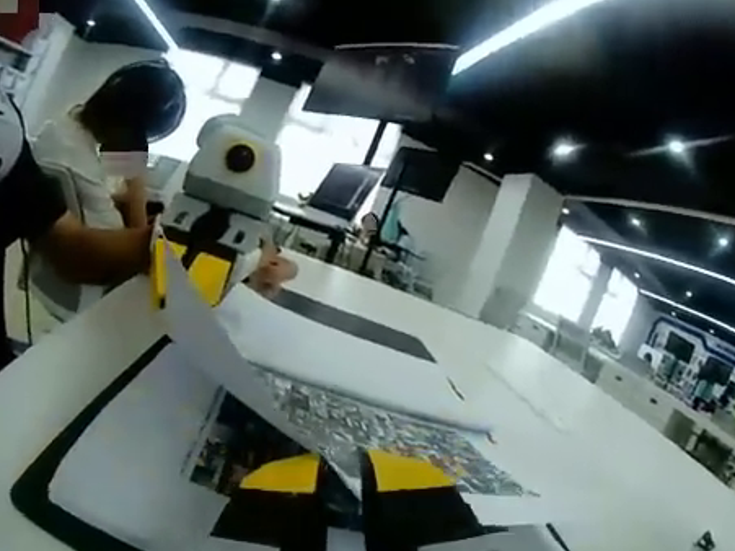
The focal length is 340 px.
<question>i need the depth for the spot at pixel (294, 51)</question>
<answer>369.1 centimetres.</answer>
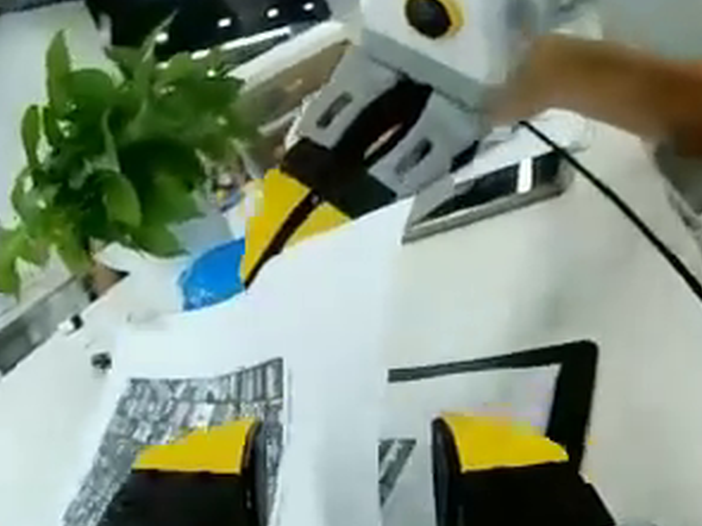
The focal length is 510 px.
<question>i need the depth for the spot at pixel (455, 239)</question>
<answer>40.2 centimetres.</answer>
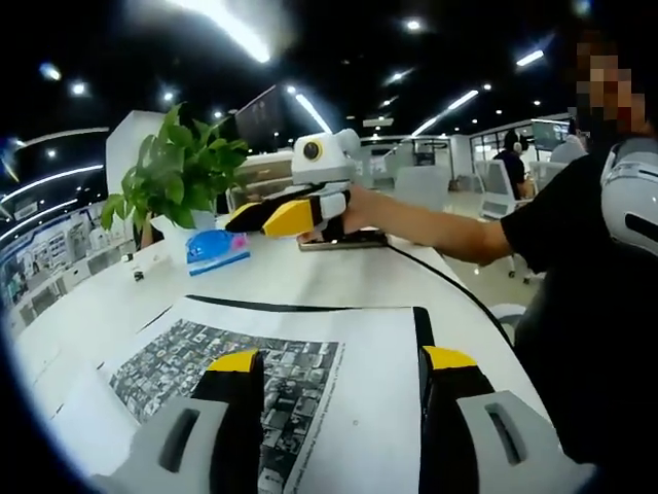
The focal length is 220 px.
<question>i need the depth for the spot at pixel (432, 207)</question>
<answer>106.2 centimetres.</answer>
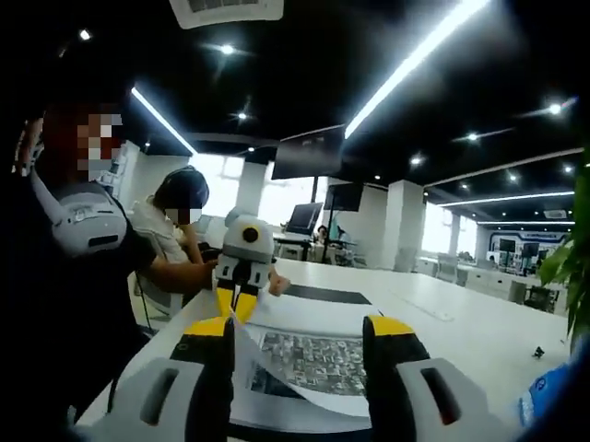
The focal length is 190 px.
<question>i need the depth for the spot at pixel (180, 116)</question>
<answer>307.7 centimetres.</answer>
